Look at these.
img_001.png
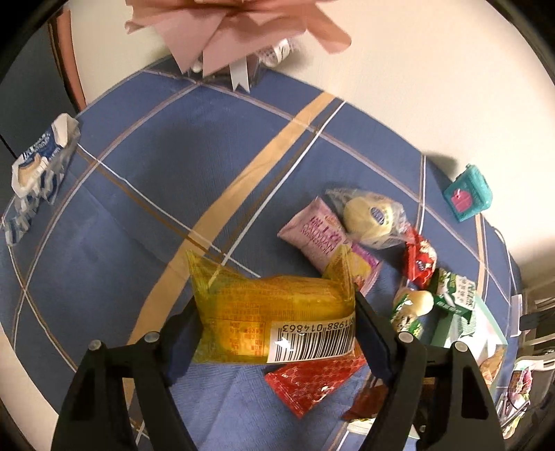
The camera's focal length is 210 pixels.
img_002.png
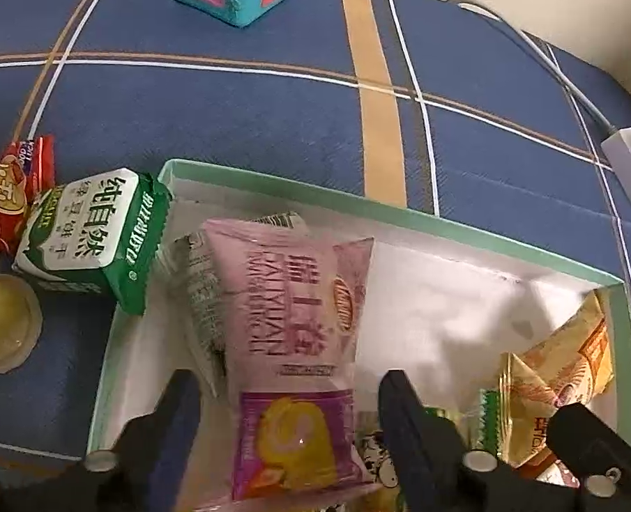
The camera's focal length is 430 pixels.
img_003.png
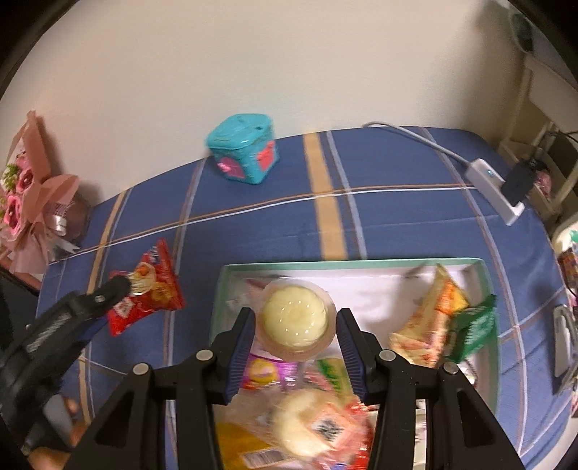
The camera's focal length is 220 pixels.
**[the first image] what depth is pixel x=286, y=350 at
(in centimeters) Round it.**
9 centimetres

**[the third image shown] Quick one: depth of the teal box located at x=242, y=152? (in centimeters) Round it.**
26 centimetres

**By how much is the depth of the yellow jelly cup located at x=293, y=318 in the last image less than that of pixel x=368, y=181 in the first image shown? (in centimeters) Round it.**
16 centimetres

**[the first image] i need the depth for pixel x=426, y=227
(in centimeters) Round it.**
27 centimetres

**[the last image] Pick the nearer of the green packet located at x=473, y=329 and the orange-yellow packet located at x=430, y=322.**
the green packet

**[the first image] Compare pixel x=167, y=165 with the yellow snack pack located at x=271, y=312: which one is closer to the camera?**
the yellow snack pack located at x=271, y=312

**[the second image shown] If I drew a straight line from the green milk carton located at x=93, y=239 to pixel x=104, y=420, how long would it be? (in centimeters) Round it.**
7 centimetres

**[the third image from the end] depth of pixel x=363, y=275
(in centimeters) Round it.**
19 centimetres

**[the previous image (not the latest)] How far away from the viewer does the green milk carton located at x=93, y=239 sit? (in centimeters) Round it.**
13 centimetres

